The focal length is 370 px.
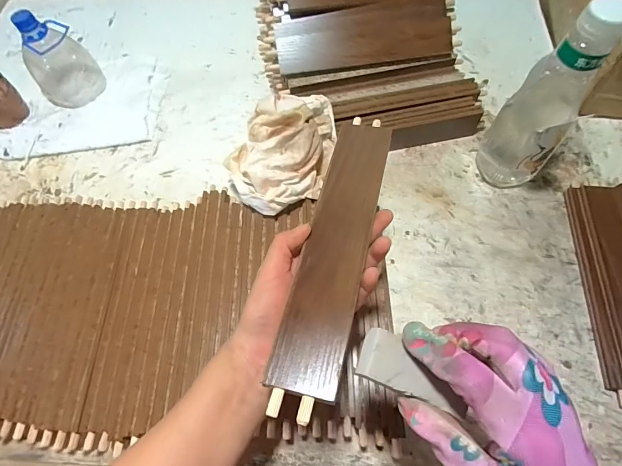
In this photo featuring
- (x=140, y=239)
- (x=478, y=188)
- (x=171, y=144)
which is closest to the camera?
(x=140, y=239)

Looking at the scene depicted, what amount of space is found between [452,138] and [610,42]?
234 millimetres

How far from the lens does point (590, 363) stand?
0.424 meters

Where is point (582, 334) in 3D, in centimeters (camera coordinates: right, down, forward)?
(32.0, 12.0, 43.5)

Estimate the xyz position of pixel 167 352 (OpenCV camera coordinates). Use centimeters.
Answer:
(-15.6, 12.9, 40.0)

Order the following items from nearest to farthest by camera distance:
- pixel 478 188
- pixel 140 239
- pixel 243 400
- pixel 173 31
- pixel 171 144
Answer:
pixel 243 400 → pixel 140 239 → pixel 478 188 → pixel 171 144 → pixel 173 31

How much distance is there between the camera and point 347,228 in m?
0.300

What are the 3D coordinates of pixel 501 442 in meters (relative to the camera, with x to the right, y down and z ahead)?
(0.095, 0.105, 0.185)

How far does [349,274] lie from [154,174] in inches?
16.32

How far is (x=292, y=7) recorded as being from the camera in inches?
22.47

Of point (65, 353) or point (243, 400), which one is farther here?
point (65, 353)

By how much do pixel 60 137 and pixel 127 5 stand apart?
1.128 ft

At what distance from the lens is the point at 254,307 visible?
0.273m

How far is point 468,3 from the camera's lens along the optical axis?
734 millimetres

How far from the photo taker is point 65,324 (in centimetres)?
42.0

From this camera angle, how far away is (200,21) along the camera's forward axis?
722 millimetres

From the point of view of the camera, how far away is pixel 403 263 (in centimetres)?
48.4

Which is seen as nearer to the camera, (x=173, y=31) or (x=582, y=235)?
(x=582, y=235)

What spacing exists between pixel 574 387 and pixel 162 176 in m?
0.603

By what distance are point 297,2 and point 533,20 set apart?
46.7 centimetres

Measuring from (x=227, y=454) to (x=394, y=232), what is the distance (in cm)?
34.2

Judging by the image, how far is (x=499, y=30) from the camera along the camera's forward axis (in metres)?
0.694

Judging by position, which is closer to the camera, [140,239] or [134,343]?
[134,343]
